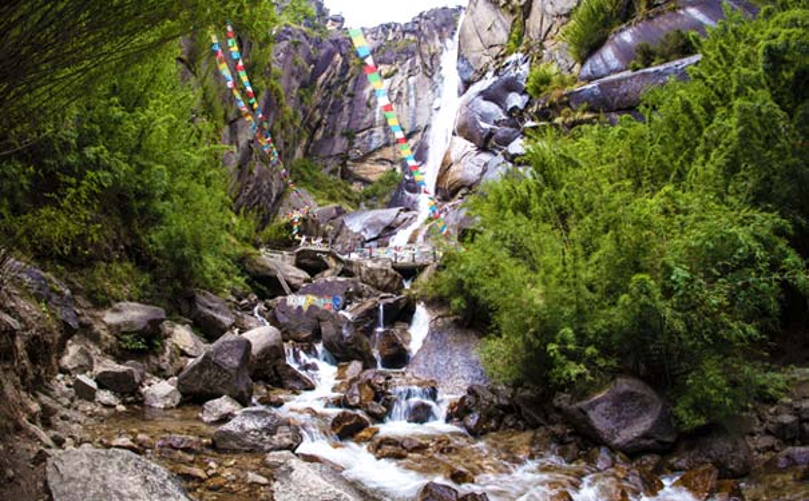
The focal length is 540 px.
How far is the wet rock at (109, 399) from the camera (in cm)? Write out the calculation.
Edge pixels: (95, 396), (120, 401)
Actual size ≈ 29.4 cm
Size in the image = √((120 − 95)² + (401 − 396)²) = 25 px
Depth = focal length × actual size ÷ size in the image = 540 × 29.4 ÷ 25 = 635.0 cm
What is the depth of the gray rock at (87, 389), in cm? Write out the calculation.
Edge pixels: (85, 375), (85, 400)
Actual size ≈ 27.9 cm
Size in the image = 400 − 375 = 25 px
Depth = focal length × actual size ÷ size in the image = 540 × 27.9 ÷ 25 = 602.6 cm
